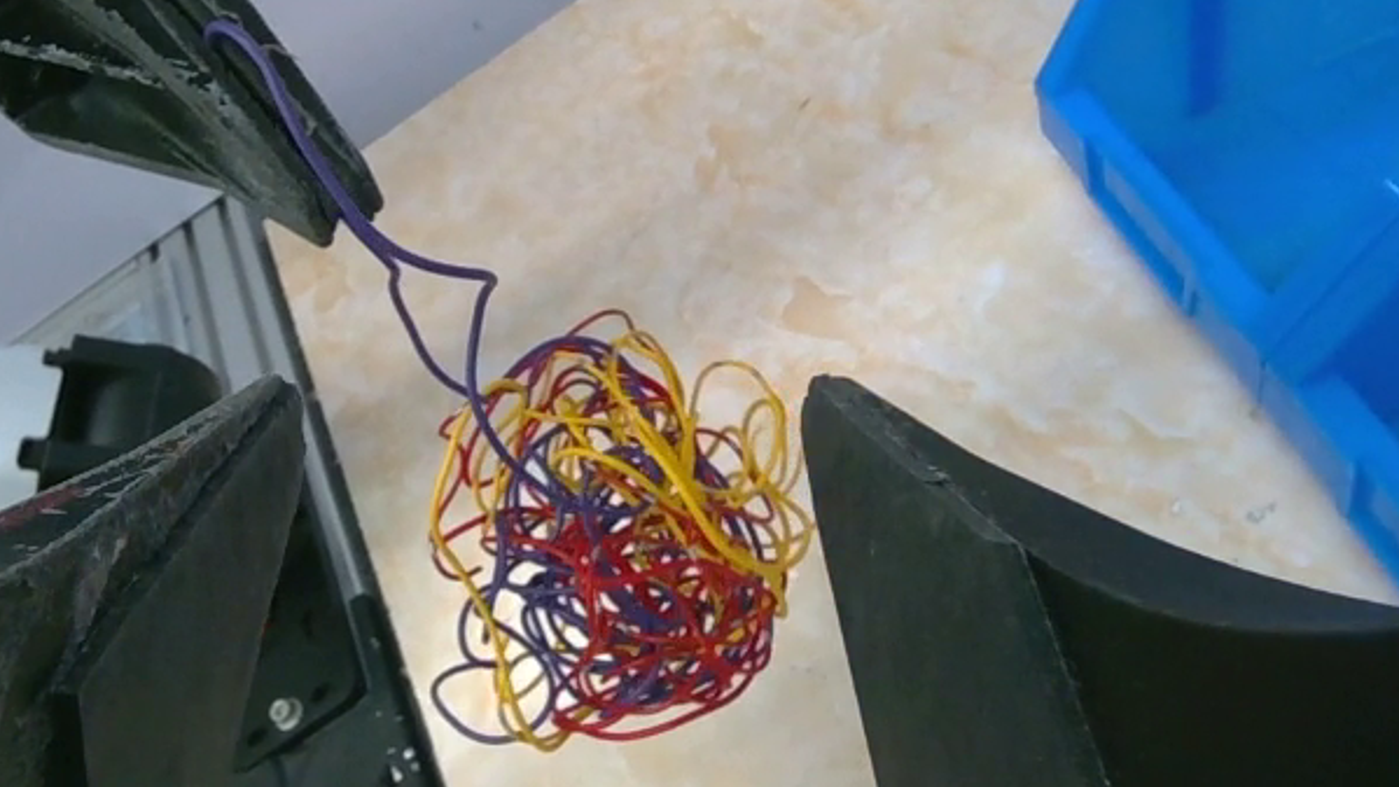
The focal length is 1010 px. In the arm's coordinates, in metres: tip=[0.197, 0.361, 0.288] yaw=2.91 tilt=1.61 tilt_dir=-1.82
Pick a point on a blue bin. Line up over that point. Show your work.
Blue bin: pixel (1320, 85)
Spot straight below the gripper: below the picture
Offset right in the picture: about 0.241 m
Offset up in the picture: about 0.254 m
Picture right, in the arm's axes = (cos(yaw), sin(yaw)) = (cos(2.91), sin(2.91)) = (-0.973, 0.230)
Picture up, in the arm's axes = (-sin(yaw), cos(yaw)) = (-0.230, -0.973)
Move = offset right * picture right + offset up * picture up = 0.241 * (-0.973, 0.230) + 0.254 * (-0.230, -0.973) = (-0.293, -0.192) m
Goal = tip + move = (0.197, 0.361) + (-0.293, -0.192) = (-0.096, 0.169) m
Distance to move = sqrt((-0.293)^2 + (-0.192)^2) = 0.350 m
Lined up already (within 0.02 m)? 0.350 >= 0.02, so no
